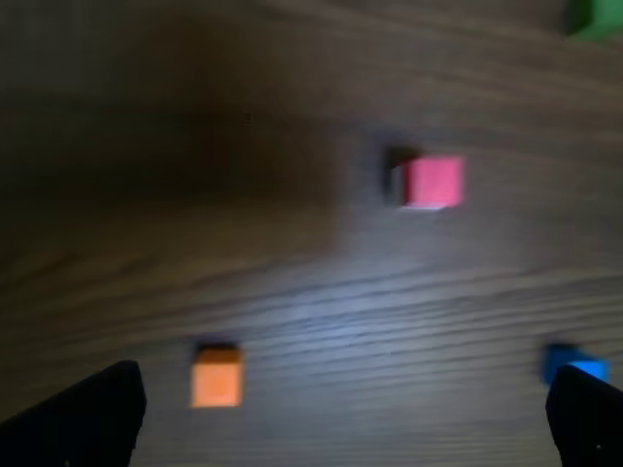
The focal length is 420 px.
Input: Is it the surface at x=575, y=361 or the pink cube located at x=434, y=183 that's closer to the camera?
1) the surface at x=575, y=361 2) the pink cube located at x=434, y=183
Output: 2
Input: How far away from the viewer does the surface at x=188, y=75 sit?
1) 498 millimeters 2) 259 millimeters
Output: 2
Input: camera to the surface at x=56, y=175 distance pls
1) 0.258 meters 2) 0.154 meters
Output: 1
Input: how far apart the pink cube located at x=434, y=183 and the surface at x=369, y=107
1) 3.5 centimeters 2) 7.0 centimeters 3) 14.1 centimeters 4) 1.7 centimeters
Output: 2
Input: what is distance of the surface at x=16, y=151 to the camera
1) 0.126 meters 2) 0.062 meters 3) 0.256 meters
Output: 3
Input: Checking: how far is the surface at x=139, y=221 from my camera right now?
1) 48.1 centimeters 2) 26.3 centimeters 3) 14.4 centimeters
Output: 2
